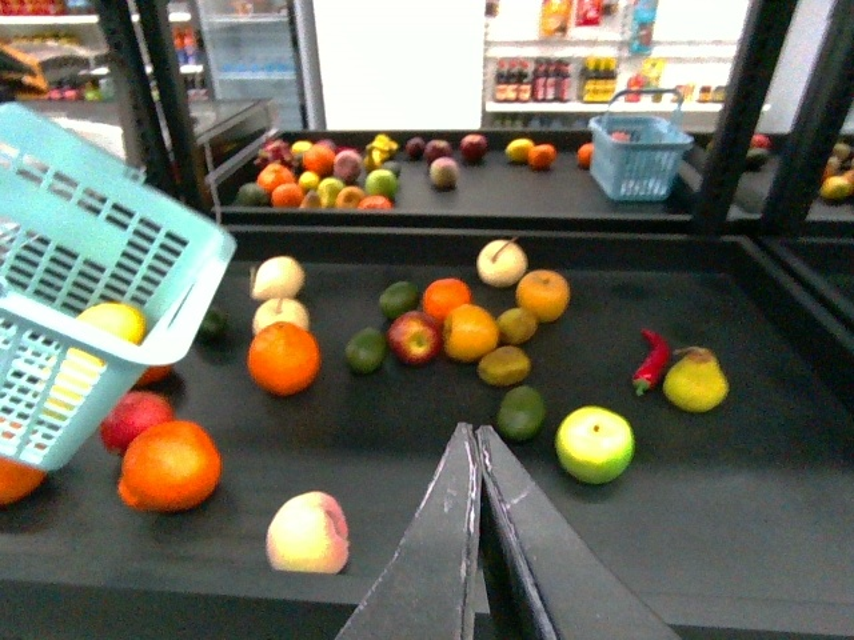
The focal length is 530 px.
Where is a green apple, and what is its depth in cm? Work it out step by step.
Pixel: (594, 440)
Edge pixels: (555, 444), (633, 444)
Apparent span = 633 − 555 = 78 px
Actual span ≈ 8.3 cm
Distance from the camera = focal length × actual span ÷ apparent span = 530 × 8.3 ÷ 78 = 56.4 cm
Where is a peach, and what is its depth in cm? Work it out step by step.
Pixel: (307, 534)
Edge pixels: (268, 532), (347, 532)
Apparent span = 347 − 268 = 79 px
Actual span ≈ 7.3 cm
Distance from the camera = focal length × actual span ÷ apparent span = 530 × 7.3 ÷ 79 = 49.0 cm
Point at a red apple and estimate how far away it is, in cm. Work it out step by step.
Pixel: (414, 334)
Edge pixels: (387, 338), (441, 338)
Apparent span = 441 − 387 = 54 px
Actual span ≈ 7.7 cm
Distance from the camera = focal length × actual span ÷ apparent span = 530 × 7.7 ÷ 54 = 75.6 cm
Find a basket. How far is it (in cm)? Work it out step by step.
Pixel: (635, 170)
Edge pixels: (594, 145), (691, 145)
Apparent span = 691 − 594 = 97 px
Actual span ≈ 24.7 cm
Distance from the camera = focal length × actual span ÷ apparent span = 530 × 24.7 ÷ 97 = 135.0 cm
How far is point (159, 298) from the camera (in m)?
0.636
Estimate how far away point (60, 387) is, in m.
0.419
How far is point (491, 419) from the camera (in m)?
0.691
